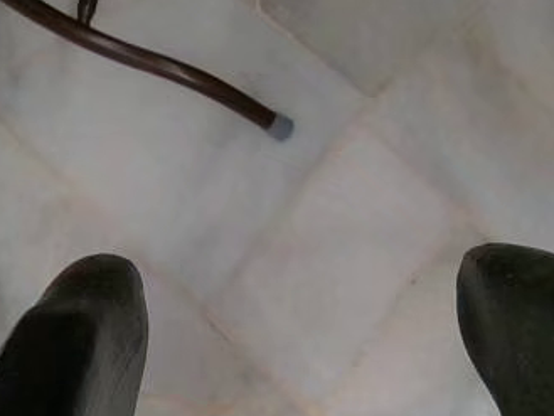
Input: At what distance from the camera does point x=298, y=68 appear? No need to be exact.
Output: Approximately 75 centimetres.
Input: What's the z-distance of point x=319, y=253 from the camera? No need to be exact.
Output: About 69 centimetres from the camera.
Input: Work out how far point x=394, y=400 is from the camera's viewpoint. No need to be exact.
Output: I'd estimate 65 centimetres.
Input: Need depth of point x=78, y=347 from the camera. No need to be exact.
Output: 7 centimetres from the camera.
